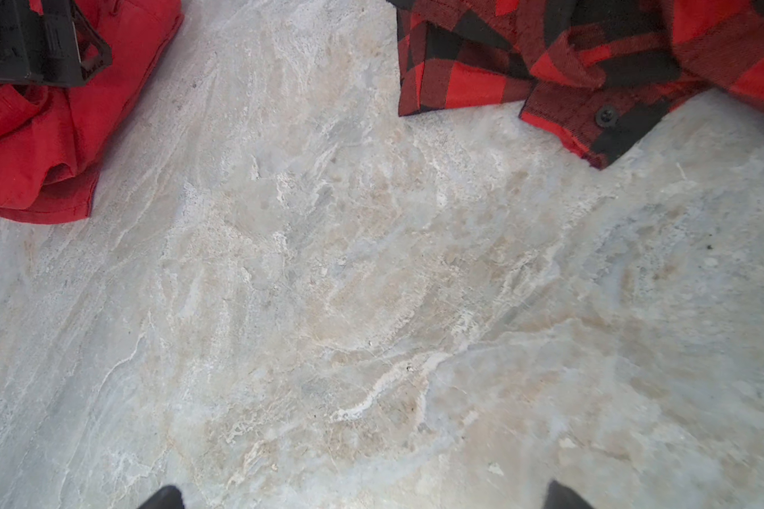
Input: Left or right: where is the red-and-black check shirt located at x=733, y=38 relative to the jaws?
Output: Right, no doubt.
Input: would 2.5 inches of forward travel leave the gripper short of the red-and-black check shirt located at x=733, y=38
Output: Yes.
Input: Teleop question: on the wrist feed, do I drive up or down to aim at the red-and-black check shirt located at x=733, y=38?
Output: Head up to aim at the red-and-black check shirt located at x=733, y=38.
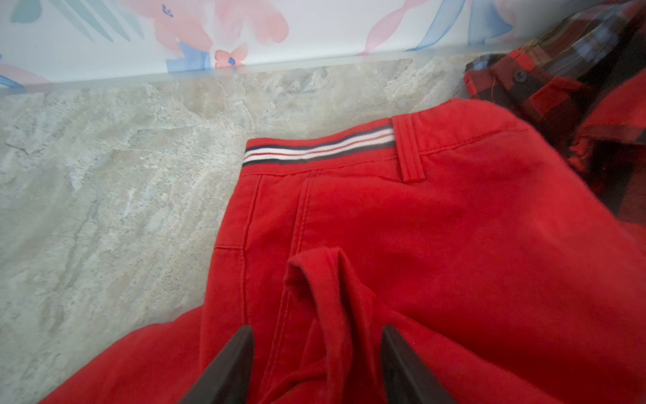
Input: would 2.2 inches of forward travel leave the gripper short of the firmer striped waistband located at x=315, y=150
Output: Yes.
Input: Teleop question: on the wrist feed, do I drive up or down to aim at the firmer striped waistband located at x=315, y=150?
Output: Head up to aim at the firmer striped waistband located at x=315, y=150.
